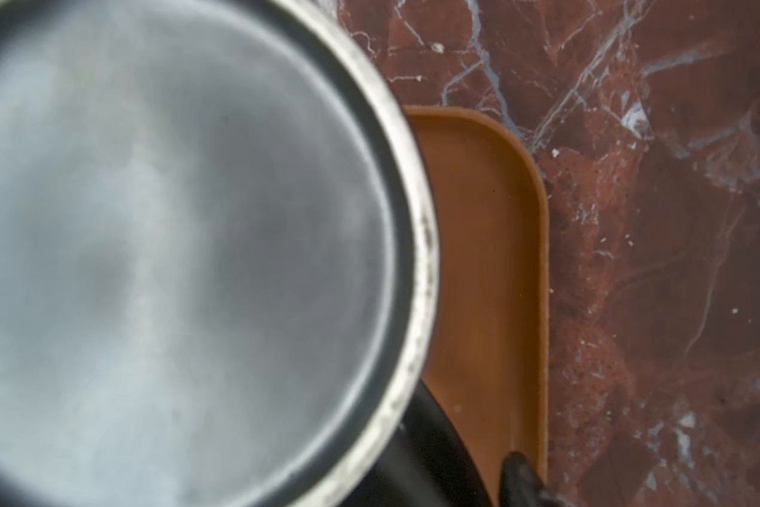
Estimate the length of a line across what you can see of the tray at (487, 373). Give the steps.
Physical size ≈ 12.9 cm
Opposite edges: (473, 111), (497, 496)
Apparent size = √((497 - 473)² + (496 - 111)²) = 386 px
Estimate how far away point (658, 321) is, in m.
0.15
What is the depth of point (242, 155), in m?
0.06
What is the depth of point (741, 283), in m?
0.15
